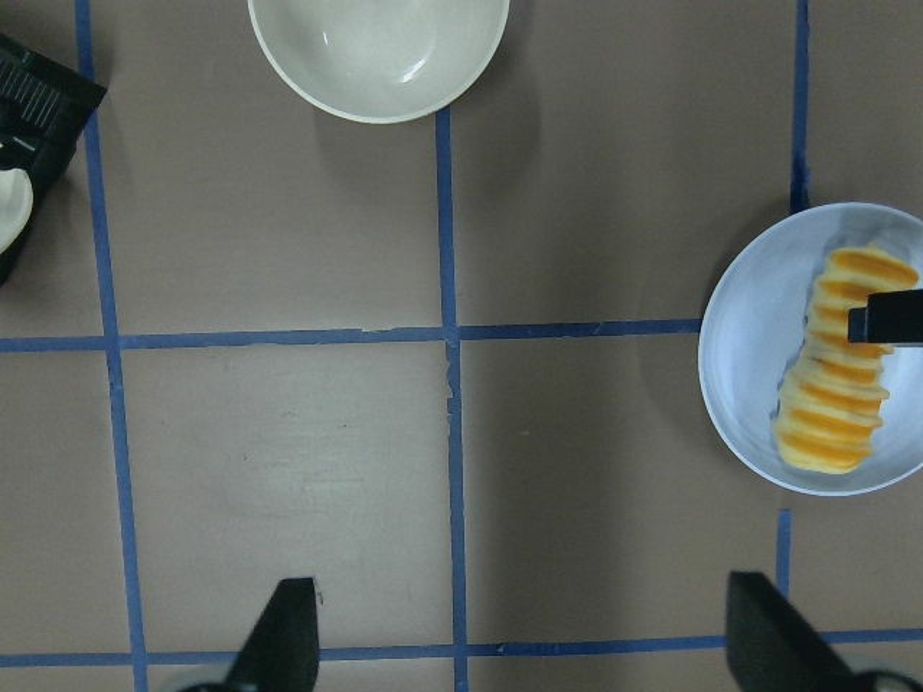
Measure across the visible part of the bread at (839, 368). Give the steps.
Actual size ≈ 15.3 cm
Opposite edges: (815, 470), (870, 246)
Size in pixels = √((870 − 815)² + (470 − 246)²) = 231 px
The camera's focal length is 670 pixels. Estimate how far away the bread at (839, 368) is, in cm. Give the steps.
Distance = focal length × actual size ÷ size in pixels = 670 × 15.3 ÷ 231 = 44.4 cm
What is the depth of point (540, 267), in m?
0.470
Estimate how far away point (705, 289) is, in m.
0.475
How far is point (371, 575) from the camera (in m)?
0.496
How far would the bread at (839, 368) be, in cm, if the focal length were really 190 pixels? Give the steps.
Distance = focal length × actual size ÷ size in pixels = 190 × 15.3 ÷ 231 = 12.6 cm
